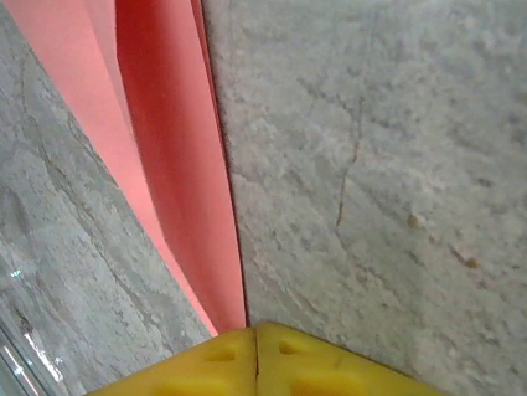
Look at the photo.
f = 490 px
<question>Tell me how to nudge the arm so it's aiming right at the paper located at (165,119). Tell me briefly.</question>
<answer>About 1.7 centimeters left and 4.2 centimeters up.</answer>
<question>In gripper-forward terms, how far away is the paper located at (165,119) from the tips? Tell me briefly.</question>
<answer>About 1.6 centimeters, forward only.</answer>
